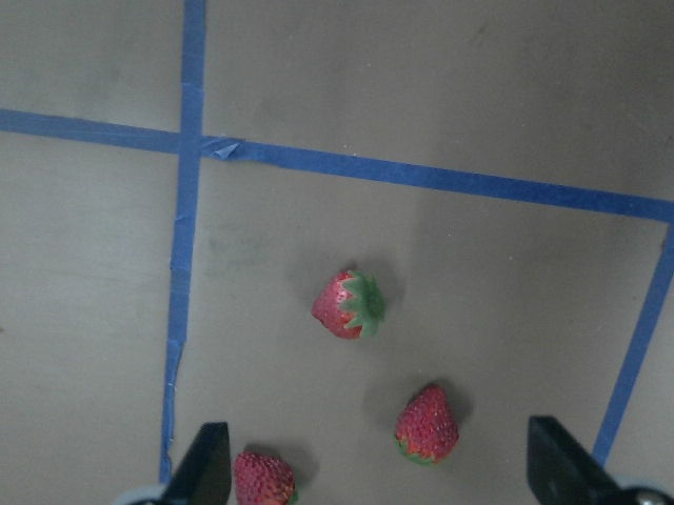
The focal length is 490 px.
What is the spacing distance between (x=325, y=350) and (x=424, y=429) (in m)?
0.063

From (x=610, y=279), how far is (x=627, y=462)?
112mm

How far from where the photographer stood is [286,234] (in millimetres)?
238

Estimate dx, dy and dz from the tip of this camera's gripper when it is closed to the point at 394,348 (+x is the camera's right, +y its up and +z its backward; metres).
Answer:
(0.017, 0.008, -0.095)

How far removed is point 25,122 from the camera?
22.5 cm

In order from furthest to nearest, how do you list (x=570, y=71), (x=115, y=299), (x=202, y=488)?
1. (x=115, y=299)
2. (x=570, y=71)
3. (x=202, y=488)

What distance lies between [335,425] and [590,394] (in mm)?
138

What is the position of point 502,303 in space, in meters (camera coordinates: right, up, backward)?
(0.083, -0.025, -0.246)

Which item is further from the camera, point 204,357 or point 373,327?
point 204,357

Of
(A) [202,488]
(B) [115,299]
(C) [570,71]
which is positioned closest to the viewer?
(A) [202,488]

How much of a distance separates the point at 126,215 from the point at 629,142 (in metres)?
0.238

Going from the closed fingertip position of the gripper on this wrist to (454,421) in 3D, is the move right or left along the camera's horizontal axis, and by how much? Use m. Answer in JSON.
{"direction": "right", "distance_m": 0.048}

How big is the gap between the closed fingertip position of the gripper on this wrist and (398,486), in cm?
14.4

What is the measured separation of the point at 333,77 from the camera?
0.217 meters

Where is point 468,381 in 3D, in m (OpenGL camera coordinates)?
(0.069, -0.068, -0.260)

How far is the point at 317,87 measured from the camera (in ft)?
0.715

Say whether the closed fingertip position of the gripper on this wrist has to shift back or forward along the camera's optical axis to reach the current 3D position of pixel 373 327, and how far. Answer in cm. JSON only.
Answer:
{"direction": "forward", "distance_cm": 6.4}

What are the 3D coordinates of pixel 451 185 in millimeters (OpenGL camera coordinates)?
(53, 32, -230)

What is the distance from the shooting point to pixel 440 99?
219 millimetres

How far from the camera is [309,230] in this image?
0.778 feet

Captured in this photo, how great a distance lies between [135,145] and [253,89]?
0.061 m

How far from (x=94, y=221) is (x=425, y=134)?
16.4 centimetres

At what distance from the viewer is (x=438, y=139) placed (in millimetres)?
224

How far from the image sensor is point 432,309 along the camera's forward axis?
0.248 meters

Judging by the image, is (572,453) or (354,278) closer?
(572,453)

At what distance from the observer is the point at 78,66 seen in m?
0.217

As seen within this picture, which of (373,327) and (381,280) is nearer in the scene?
(373,327)
